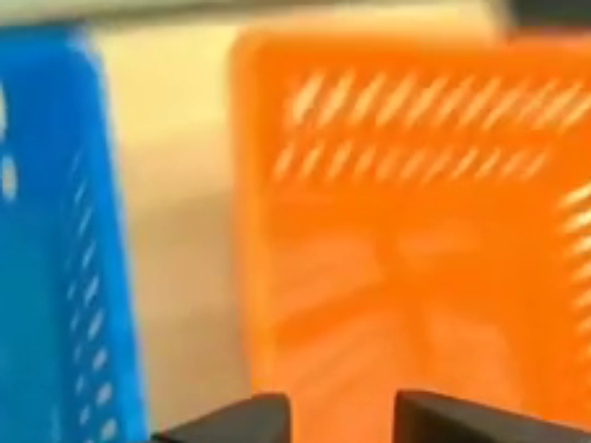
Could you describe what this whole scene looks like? A blue plastic basket and an orange plastic basket sit side by side on a light tan surface, both with slotted or perforated walls. Two dark gripper fingers reach in from the bottom of the view. The picture is rather blurry.
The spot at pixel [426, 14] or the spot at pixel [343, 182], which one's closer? the spot at pixel [343, 182]
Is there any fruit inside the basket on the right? No, there's no fruit to be seen in it.
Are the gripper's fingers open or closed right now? The gripper is open, with a gap between its two fingers.
